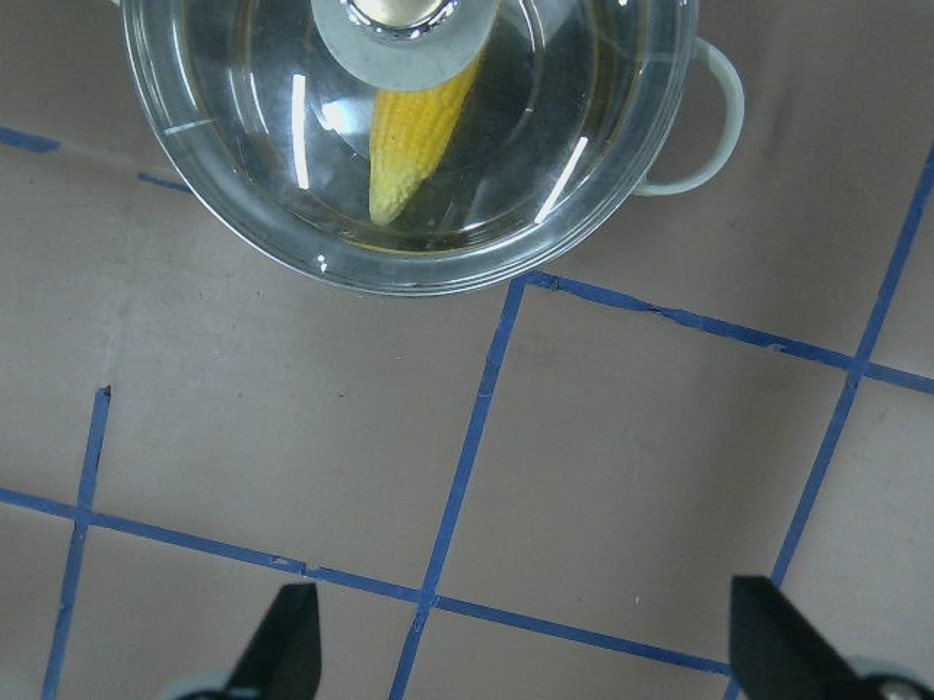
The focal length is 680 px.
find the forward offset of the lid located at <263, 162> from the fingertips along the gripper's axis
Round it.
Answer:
19 cm more.
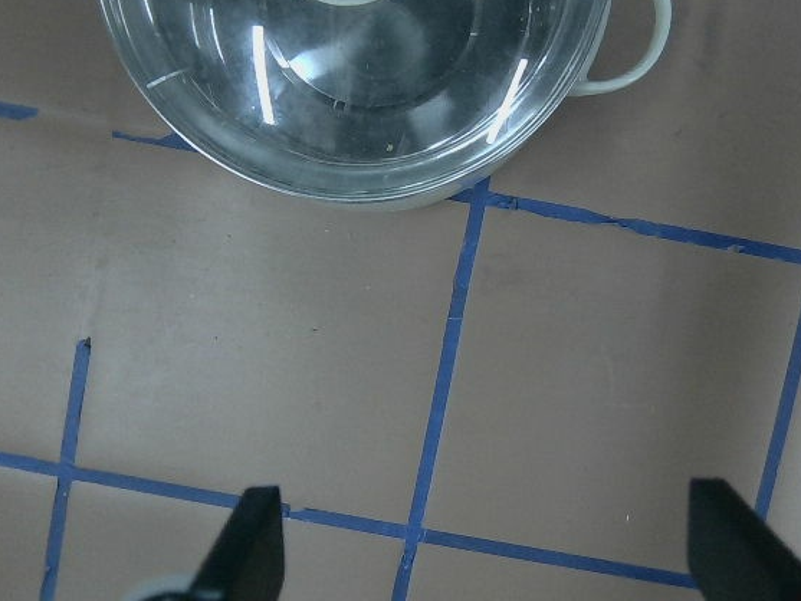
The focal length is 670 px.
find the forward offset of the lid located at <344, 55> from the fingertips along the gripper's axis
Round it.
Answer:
27 cm more.
